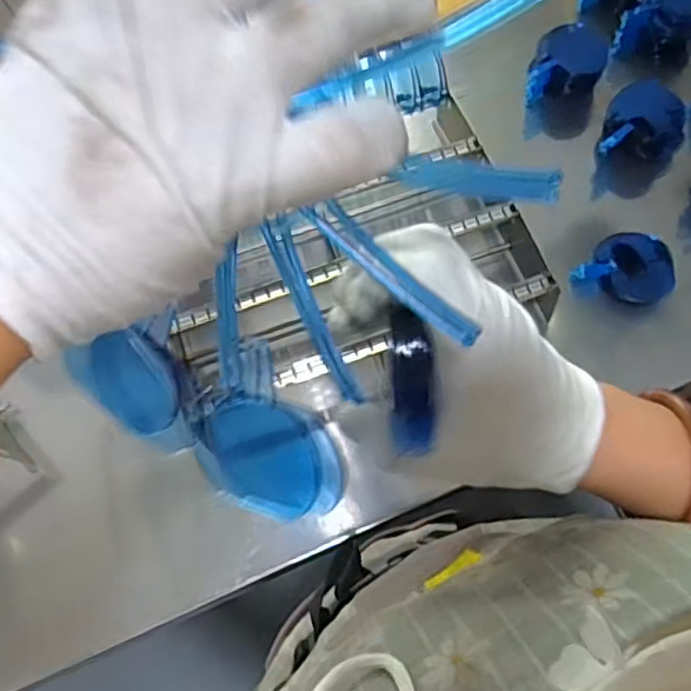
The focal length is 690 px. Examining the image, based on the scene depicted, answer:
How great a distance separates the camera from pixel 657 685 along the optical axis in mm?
197

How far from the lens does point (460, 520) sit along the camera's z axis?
18.68 inches

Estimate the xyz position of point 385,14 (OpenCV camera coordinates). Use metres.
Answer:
(0.012, -0.093, 0.194)

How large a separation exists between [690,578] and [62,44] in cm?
25.2

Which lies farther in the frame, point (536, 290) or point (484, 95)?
point (484, 95)

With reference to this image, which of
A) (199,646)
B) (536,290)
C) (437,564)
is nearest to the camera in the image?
(437,564)

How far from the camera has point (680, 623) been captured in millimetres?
210

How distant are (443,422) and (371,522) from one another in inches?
11.58

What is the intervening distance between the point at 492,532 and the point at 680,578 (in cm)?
15.3

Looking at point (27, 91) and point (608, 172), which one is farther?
point (608, 172)

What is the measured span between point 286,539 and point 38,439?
232 millimetres

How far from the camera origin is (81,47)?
0.612 ft

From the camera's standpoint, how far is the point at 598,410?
1.004 ft

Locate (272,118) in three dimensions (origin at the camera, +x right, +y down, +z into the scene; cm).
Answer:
(-2.0, -6.2, 19.2)

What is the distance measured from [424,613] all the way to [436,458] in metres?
0.060

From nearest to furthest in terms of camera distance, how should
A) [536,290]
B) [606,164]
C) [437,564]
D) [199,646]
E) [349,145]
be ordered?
[349,145], [437,564], [536,290], [606,164], [199,646]

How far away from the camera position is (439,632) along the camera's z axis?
0.251 meters

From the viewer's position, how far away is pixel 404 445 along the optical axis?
0.279 meters

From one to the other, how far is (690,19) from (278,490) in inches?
26.37

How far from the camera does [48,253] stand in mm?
197

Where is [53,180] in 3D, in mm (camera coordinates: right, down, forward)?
(-79, -45, 196)

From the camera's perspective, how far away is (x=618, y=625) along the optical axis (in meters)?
0.218

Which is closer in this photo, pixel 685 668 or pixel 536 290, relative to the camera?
pixel 685 668
